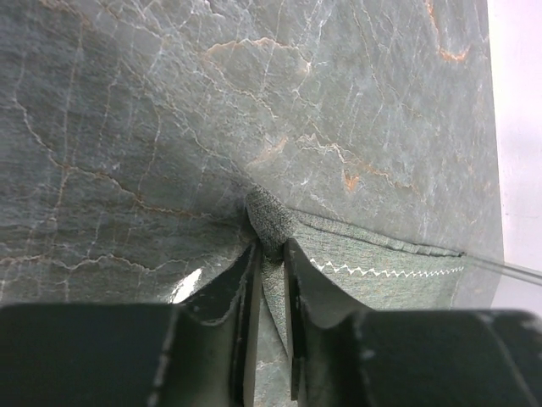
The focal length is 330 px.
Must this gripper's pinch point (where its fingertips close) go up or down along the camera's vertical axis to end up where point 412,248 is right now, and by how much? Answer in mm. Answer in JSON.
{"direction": "down", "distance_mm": 22}

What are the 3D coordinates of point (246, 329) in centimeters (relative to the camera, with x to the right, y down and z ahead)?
(-0.7, 3.2, 8.4)

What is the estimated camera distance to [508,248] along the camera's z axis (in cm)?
80.3

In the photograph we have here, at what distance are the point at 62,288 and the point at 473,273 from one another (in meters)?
0.643

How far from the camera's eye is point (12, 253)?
9.3cm

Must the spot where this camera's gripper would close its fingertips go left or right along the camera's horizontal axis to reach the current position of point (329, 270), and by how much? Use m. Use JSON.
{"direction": "right", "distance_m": 0.036}

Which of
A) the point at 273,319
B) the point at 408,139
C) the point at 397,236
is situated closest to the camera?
the point at 273,319

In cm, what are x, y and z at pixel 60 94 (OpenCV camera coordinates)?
(-6.1, -3.1, 9.3)

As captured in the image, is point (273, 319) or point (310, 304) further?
point (273, 319)

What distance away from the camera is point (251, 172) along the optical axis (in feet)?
0.496

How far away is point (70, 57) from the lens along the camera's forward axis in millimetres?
93

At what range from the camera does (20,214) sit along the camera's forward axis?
9.2cm

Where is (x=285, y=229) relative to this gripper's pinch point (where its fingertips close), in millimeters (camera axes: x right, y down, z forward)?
(6, -7, 3)

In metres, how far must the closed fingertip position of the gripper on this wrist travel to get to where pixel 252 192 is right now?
0.026

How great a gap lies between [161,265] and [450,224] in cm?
37.6

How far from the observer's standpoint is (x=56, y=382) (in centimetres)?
3.0

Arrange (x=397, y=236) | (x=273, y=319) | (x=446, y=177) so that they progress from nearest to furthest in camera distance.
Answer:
(x=273, y=319), (x=397, y=236), (x=446, y=177)

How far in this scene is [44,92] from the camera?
9.0cm

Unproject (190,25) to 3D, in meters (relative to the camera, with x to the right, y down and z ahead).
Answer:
(-0.030, -0.063, 0.116)

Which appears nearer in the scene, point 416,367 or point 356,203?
point 416,367

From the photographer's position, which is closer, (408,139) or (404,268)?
(408,139)

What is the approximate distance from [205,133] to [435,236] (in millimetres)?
323

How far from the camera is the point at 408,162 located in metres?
0.273

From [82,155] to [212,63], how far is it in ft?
0.190

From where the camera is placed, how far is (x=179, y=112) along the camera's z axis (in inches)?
4.72

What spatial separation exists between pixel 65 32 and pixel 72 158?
3.5 centimetres

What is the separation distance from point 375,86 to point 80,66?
0.172 m
